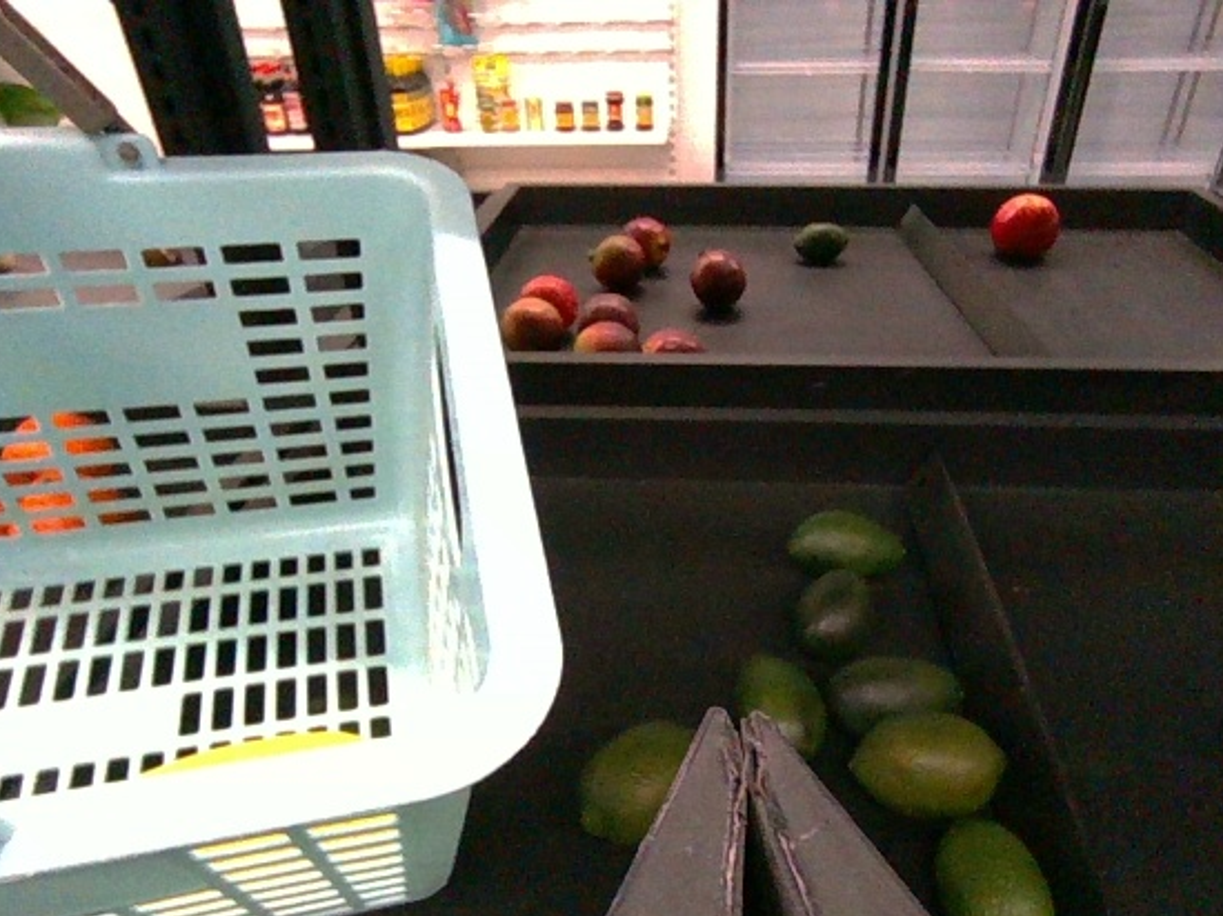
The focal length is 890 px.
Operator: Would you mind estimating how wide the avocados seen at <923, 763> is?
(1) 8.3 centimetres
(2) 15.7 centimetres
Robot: (1)
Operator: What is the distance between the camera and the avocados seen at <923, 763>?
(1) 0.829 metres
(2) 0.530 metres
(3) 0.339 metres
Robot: (2)
